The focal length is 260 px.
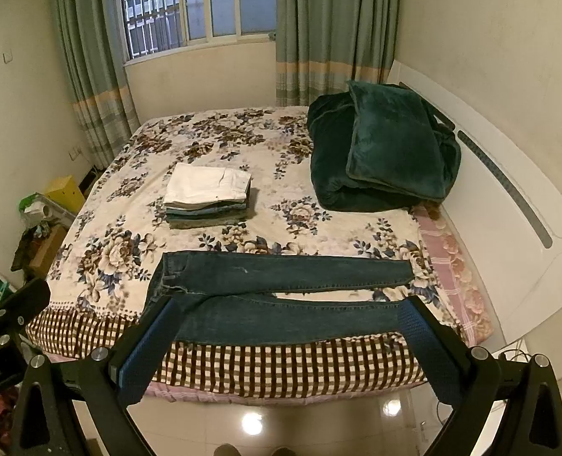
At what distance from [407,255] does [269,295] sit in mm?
522

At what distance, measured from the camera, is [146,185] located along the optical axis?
115.0cm

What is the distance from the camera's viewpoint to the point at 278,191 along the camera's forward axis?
1.108 metres

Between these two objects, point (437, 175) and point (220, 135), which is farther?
point (220, 135)

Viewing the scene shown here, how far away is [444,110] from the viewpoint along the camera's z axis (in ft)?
3.304

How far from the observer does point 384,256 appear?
87.3 cm

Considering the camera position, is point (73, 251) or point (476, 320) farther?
point (73, 251)

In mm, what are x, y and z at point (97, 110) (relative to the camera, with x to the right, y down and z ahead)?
(-1631, -1019, 1670)

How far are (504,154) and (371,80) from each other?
1280mm

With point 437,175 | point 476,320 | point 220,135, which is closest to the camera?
point 476,320

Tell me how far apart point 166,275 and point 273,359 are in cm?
44.2

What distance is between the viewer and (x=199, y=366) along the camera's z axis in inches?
24.35

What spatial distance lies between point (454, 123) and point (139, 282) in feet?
4.855

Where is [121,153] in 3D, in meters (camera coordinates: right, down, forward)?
(-1.065, -0.490, 1.431)

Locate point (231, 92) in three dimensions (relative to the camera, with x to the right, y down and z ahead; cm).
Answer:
(-39.7, -106.2, 180.7)

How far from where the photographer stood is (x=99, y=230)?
954 millimetres

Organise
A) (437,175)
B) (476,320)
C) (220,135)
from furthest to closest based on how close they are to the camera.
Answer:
(220,135) → (437,175) → (476,320)

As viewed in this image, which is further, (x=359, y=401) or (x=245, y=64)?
(x=245, y=64)

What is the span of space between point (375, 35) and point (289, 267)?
1696 mm

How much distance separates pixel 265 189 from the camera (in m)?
1.115

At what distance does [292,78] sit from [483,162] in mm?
1409

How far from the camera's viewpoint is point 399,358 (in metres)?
0.617

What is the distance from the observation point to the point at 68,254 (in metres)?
0.872
